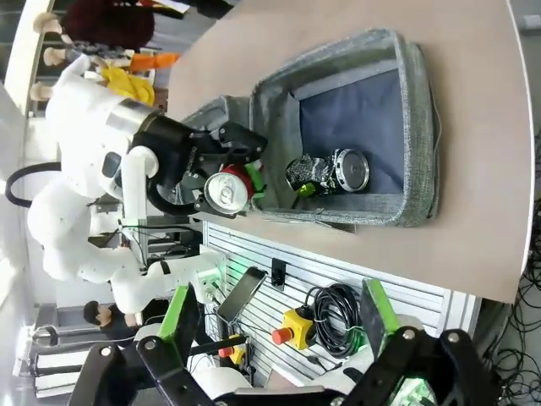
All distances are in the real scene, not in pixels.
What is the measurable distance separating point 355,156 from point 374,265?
0.153m

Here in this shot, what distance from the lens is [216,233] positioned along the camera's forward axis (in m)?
1.120

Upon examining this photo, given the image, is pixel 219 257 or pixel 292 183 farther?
pixel 219 257

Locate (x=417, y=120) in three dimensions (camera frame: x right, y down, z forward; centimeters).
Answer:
(15.0, -9.1, 27.7)

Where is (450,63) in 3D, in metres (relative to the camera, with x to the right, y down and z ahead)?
(0.215, -0.174, 0.288)

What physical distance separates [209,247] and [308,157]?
2.707 feet

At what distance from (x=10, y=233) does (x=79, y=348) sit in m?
2.037

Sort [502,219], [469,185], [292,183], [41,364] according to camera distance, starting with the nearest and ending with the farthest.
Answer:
[502,219]
[469,185]
[292,183]
[41,364]

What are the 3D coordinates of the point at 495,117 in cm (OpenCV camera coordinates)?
(24.2, -9.9, 25.3)

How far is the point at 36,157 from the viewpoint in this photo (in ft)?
14.466

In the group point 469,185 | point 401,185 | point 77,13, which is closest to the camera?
point 469,185

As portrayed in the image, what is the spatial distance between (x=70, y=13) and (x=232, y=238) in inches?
74.38

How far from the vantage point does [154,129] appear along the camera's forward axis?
339 mm

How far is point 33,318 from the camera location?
389.5 centimetres

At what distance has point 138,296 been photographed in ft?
3.149

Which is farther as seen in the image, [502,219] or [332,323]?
[332,323]

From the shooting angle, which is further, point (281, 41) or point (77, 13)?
point (77, 13)

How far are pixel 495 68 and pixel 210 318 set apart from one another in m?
1.229

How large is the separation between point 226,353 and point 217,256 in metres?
0.361

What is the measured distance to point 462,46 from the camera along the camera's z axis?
27.1 cm

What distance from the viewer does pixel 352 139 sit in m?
0.419

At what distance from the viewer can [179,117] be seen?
3.440 ft

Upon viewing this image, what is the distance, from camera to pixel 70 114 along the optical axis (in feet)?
1.104
